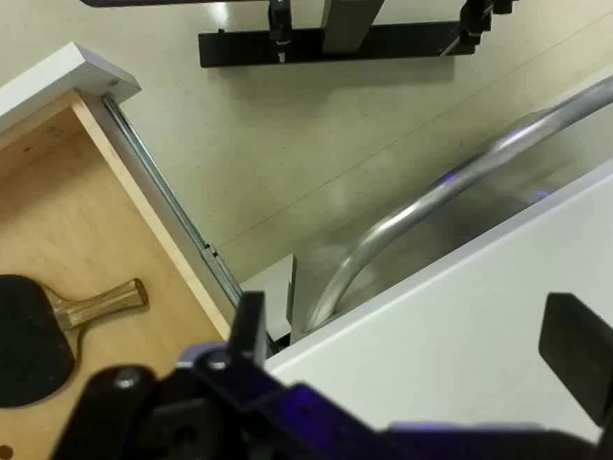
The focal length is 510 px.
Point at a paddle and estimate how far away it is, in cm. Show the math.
Location: (3, 342)
Endpoints: (35, 403), (39, 281)
Apparent size = sqrt((39 - 35)^2 + (403 - 281)^2) = 122 px
Real size ≈ 14.2 cm
Distance = focal length * real size / apparent size = 510 * 14.2 / 122 = 59.4 cm
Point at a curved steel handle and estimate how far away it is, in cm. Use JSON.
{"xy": [448, 184], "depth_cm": 51.5}
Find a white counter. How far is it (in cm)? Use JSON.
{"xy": [519, 260], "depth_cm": 43.0}
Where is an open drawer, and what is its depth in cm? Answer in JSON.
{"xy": [84, 231], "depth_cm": 56.8}
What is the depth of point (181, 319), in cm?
58.9
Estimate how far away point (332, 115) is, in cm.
124.9
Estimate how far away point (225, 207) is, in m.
1.283
